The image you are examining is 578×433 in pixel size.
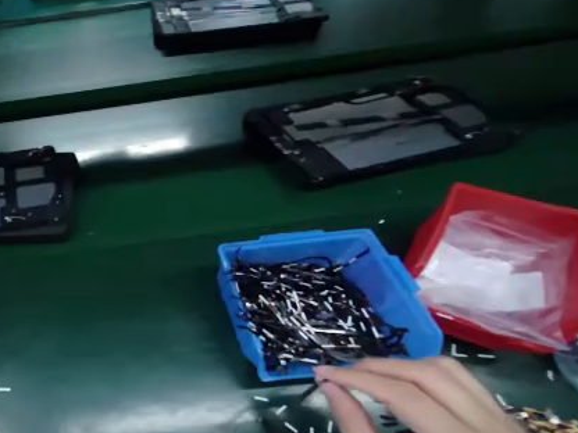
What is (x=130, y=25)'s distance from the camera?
736mm

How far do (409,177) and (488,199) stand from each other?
0.11 meters

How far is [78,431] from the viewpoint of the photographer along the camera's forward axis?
27.0 centimetres

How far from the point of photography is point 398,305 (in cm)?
36.7

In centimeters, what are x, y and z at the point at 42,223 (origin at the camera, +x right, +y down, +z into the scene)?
(-23.1, 0.4, 37.5)

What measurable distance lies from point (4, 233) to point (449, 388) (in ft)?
1.20

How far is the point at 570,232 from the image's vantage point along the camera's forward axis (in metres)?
0.45

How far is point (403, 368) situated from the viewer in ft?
0.80

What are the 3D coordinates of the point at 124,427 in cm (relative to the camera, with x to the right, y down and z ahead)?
(-11.1, 20.7, 28.2)

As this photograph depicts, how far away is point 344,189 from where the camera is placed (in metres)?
0.50

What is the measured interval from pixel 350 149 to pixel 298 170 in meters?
0.06

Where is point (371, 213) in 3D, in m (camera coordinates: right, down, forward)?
(0.070, -0.001, 0.490)

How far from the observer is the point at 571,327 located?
1.233 ft

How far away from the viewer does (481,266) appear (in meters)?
0.46

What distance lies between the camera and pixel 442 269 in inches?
17.50

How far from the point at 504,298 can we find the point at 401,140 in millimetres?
247
